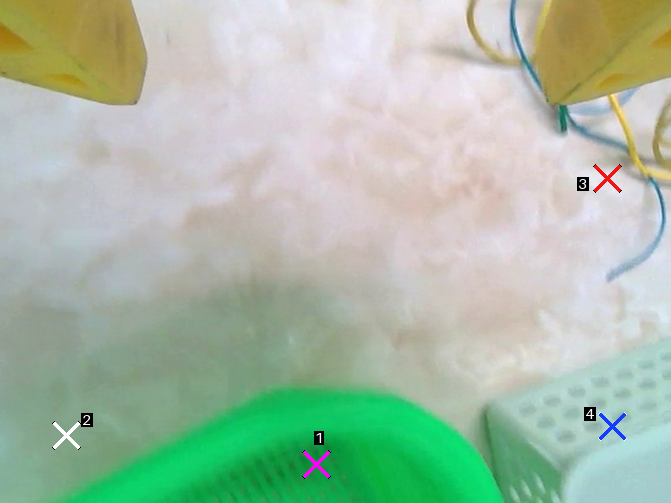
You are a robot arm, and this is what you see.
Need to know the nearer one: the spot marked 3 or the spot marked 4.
the spot marked 4
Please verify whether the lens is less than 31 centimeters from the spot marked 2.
yes
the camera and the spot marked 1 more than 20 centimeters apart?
yes
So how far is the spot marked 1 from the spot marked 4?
about 13.9 centimeters
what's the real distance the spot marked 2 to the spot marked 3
about 30.3 centimeters
